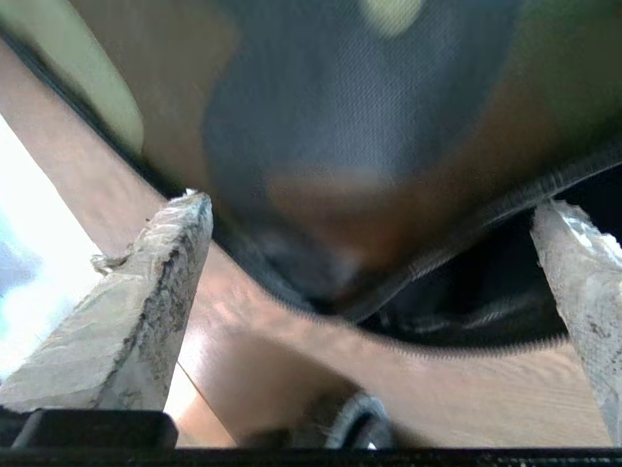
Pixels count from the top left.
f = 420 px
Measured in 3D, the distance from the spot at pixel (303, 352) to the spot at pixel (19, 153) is 0.461 meters.
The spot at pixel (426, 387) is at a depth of 0.424 meters.
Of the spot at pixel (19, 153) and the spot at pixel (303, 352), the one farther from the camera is the spot at pixel (19, 153).
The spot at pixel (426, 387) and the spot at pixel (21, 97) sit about 0.556 meters from each other.
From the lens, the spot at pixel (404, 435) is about 0.497 meters away.
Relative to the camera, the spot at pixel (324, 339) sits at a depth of 0.468 meters.
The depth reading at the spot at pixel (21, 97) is 0.506 meters.
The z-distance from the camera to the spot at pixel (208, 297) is 0.547 meters.
